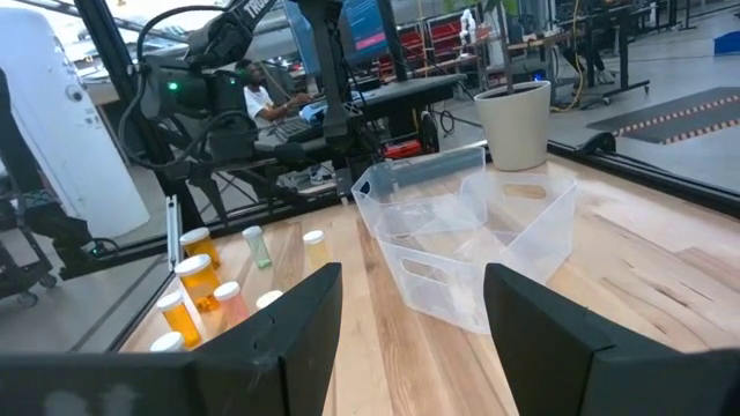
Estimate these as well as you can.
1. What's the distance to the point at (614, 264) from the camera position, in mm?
385
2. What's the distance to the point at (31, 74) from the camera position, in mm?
3004
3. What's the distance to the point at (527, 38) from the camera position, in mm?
3643
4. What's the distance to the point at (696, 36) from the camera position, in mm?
4301
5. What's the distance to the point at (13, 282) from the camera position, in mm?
2503
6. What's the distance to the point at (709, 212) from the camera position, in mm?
428
